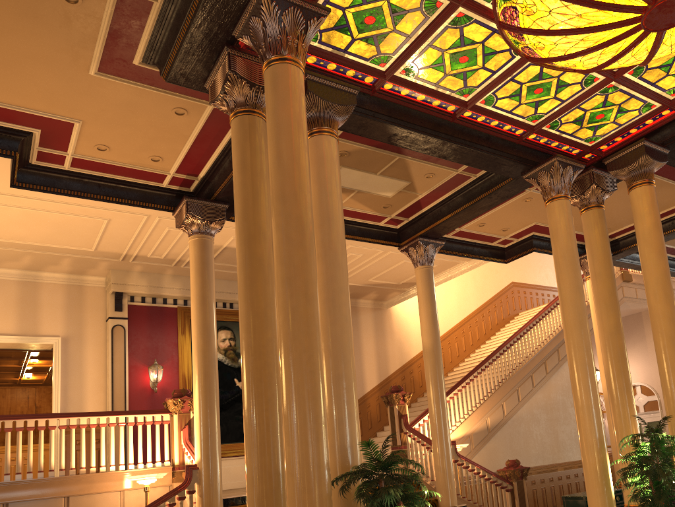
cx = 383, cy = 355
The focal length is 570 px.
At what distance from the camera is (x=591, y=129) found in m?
8.11

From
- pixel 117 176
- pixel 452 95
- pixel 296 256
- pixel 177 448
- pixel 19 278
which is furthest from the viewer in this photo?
pixel 19 278

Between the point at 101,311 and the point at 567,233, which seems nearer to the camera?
the point at 567,233

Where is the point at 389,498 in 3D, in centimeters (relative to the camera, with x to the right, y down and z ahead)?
(8, 116, 468)

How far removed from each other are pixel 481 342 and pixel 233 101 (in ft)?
45.9

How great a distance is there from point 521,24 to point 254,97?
2.69 metres

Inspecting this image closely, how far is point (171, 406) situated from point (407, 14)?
20.8 feet

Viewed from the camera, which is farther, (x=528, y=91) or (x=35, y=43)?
(x=528, y=91)

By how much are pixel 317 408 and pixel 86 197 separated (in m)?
5.81

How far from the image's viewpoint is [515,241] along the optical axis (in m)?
12.4

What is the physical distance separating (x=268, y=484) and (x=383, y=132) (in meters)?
4.57

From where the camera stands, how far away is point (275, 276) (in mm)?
4680

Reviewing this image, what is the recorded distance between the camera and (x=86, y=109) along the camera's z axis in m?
6.62

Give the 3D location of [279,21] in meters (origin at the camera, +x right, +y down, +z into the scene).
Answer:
(-0.92, -2.85, 4.89)

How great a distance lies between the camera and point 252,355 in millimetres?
5173

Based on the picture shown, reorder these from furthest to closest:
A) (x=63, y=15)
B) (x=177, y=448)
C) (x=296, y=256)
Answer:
(x=177, y=448) → (x=63, y=15) → (x=296, y=256)

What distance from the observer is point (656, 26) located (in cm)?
527

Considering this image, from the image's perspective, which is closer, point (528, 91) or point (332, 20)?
point (332, 20)

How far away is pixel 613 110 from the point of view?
25.2ft

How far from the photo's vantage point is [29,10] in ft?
17.0

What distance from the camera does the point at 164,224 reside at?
1010 centimetres

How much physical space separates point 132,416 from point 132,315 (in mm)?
4451

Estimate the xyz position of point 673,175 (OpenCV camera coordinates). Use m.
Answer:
(4.99, -3.11, 9.93)
